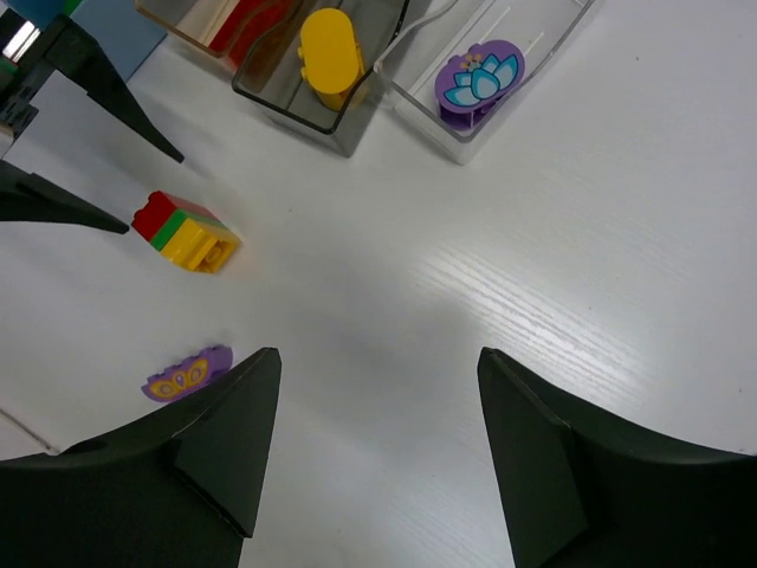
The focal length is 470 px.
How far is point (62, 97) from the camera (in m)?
0.39
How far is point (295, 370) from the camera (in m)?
0.36
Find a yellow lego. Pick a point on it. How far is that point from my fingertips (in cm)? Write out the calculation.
Where the fingertips would meet: at (378, 357), depth ≈ 14.9 cm
Yellow lego: at (329, 53), depth ≈ 32.9 cm
Forward = object depth − fingertip depth = 32.9 − 14.9 = 18.0 cm
Right of the fingertips ≈ -3.8 cm
Down from the fingertips ≈ -18.9 cm
Straight-line distance = √(forward² + right² + down²) = √(18.0² + (-3.8)² + (-18.9)²) = 26.4 cm
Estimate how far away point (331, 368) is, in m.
0.36
